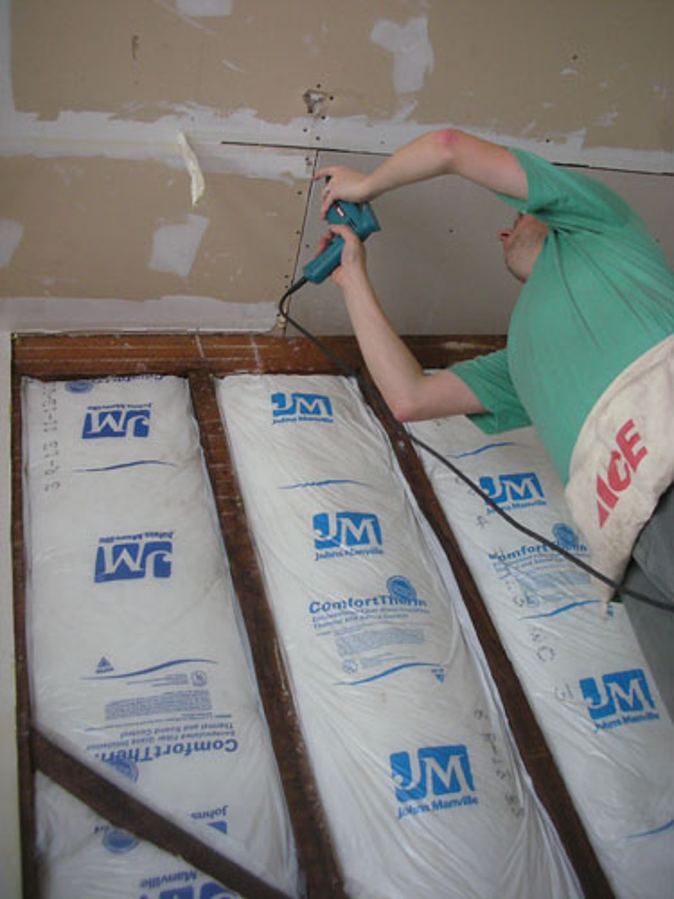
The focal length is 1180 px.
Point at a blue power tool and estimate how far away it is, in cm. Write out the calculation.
Location: (333, 249)
Edges: (311, 281), (365, 204)
Size in the image = √((365 - 311)² + (281 - 204)²) = 94 px
Actual size ≈ 23.0 cm
Depth = focal length · actual size / size in the image = 1180 · 23.0 / 94 = 288.7 cm
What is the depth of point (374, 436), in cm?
326.1
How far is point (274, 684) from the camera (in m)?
2.745
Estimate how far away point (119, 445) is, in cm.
301.3
